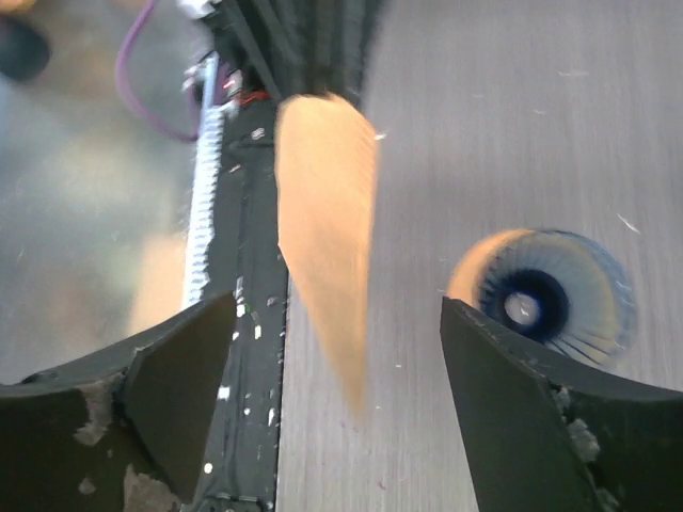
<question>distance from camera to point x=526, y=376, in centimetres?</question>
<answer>In camera coordinates, point x=526, y=376 has a depth of 8.2 centimetres.</answer>
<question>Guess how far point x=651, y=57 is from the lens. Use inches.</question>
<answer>From the viewpoint of this photo, point x=651, y=57 is 18.7 inches away.</answer>
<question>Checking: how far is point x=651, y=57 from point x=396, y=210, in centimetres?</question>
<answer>Between point x=651, y=57 and point x=396, y=210, the distance is 34.1 centimetres.</answer>
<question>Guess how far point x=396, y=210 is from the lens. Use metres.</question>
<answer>Along the camera's viewing axis, point x=396, y=210 is 0.487 metres out.</answer>
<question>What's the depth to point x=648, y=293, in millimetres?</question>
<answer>The estimated depth of point x=648, y=293 from the camera is 433 millimetres.</answer>
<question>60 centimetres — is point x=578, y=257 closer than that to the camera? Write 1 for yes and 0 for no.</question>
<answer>1</answer>
